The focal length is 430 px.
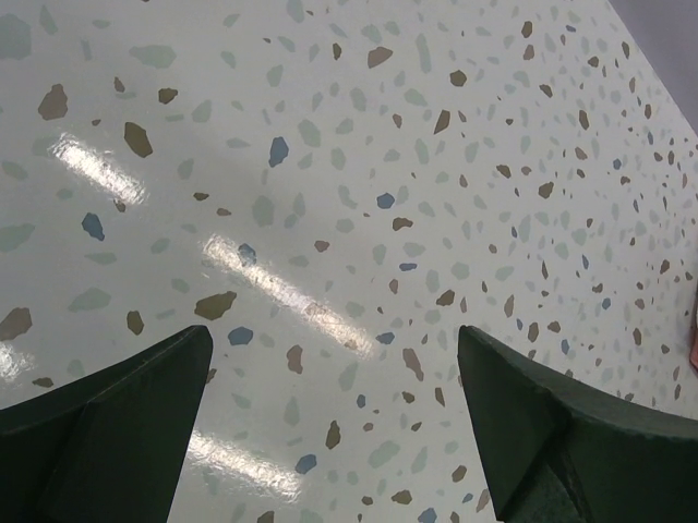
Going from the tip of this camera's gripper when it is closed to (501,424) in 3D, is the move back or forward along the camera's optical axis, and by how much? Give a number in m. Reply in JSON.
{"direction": "back", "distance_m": 0.042}

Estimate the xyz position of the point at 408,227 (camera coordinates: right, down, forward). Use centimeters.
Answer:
(4.1, -3.0, 33.3)

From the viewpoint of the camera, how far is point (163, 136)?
9.86 inches

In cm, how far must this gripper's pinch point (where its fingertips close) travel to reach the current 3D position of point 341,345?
15.8

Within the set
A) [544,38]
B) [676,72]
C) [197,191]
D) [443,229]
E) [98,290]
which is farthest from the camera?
[676,72]

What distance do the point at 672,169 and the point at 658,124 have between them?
0.198ft

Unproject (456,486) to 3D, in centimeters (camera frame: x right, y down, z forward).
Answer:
(8.3, 18.3, 34.8)

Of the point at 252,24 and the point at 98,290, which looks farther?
the point at 252,24

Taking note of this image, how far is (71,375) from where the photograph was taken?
0.225 meters

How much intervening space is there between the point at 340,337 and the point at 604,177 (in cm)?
35.5

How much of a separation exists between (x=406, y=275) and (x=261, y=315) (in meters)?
0.117

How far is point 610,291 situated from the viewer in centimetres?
45.8

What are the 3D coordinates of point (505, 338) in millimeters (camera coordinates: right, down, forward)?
(134, 66, 380)

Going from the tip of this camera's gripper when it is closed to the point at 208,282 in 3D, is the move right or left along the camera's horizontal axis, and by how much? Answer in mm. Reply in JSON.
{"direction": "left", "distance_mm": 82}

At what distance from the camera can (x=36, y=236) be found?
0.721 feet

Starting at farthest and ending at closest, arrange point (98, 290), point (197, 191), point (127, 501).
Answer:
point (197, 191), point (98, 290), point (127, 501)

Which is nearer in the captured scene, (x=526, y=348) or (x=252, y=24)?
(x=252, y=24)

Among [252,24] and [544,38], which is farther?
[544,38]

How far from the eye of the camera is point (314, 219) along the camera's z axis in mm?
295

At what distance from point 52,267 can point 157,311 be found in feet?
0.187

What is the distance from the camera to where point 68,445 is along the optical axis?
7.3cm

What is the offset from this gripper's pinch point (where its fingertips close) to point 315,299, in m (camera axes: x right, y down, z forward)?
(-0.020, -0.001, 0.146)

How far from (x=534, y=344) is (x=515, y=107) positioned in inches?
8.80

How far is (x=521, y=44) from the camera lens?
15.85 inches

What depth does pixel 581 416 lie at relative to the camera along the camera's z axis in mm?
72

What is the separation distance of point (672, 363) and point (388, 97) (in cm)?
47.9

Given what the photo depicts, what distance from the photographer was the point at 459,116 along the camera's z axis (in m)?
0.362
